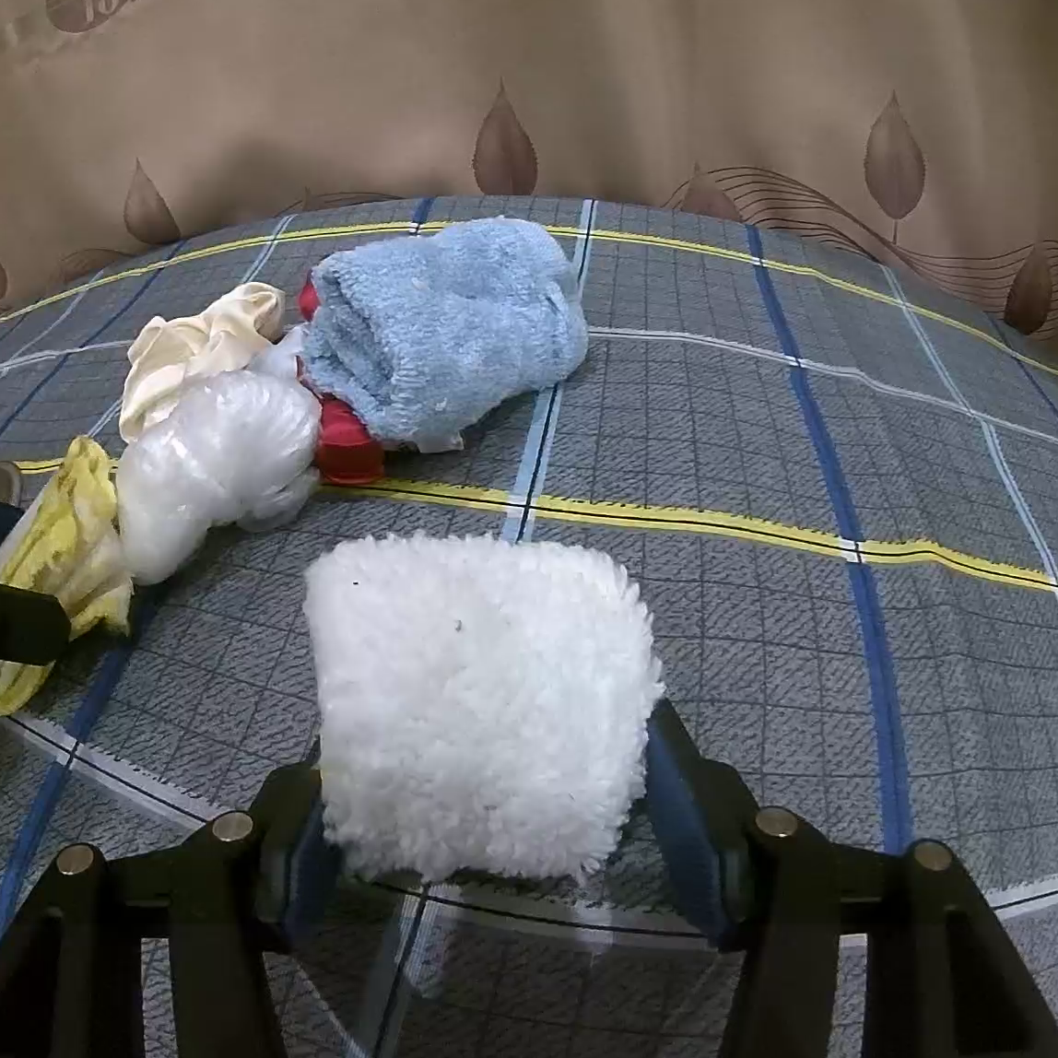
What's the minimum gripper opening that fits around the fluffy white cloth at (x=488, y=677)?
0.060 meters
Compare the depth of the fluffy white cloth at (x=488, y=677) and the yellow cloth at (x=170, y=353); which is closer to the camera?
the fluffy white cloth
